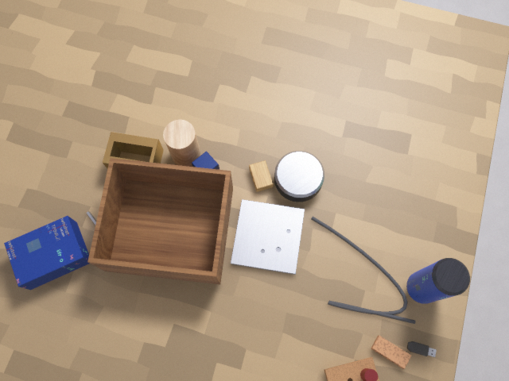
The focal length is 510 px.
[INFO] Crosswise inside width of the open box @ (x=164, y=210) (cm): 15.3 centimeters
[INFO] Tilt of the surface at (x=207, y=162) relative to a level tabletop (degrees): 0 degrees
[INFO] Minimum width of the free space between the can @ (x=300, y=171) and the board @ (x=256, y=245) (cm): 1.2 centimeters
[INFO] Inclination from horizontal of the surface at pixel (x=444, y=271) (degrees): 0 degrees
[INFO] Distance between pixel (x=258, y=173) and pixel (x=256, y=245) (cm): 12.5 centimeters
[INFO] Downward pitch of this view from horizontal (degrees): 72 degrees
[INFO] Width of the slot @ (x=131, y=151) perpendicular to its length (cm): 2.8 centimeters
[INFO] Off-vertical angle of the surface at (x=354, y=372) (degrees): 90 degrees
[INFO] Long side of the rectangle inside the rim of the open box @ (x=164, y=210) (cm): 17.9 centimeters
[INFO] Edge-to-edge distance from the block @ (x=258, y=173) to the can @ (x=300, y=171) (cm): 0.4 centimeters
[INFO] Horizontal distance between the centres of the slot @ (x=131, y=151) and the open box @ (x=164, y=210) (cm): 13.9 centimeters
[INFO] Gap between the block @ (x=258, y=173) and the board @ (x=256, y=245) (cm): 2.0 centimeters
